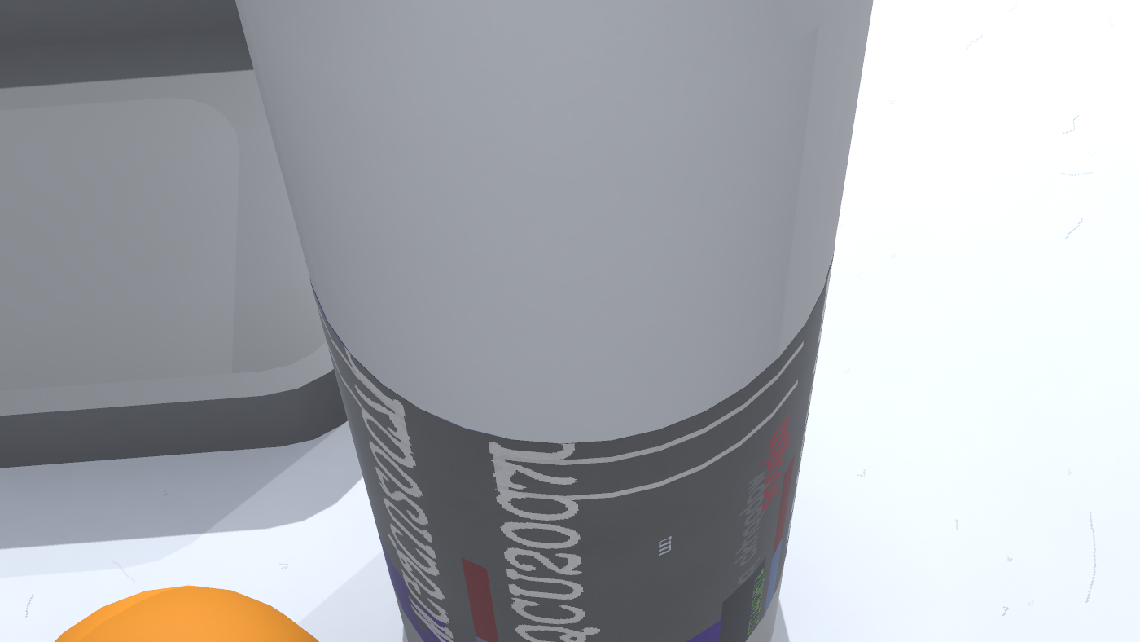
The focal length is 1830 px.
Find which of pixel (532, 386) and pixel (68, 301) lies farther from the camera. pixel (68, 301)
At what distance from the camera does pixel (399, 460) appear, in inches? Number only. 12.1
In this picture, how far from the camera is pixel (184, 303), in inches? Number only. 18.9
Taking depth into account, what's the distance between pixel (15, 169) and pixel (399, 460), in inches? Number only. 9.5
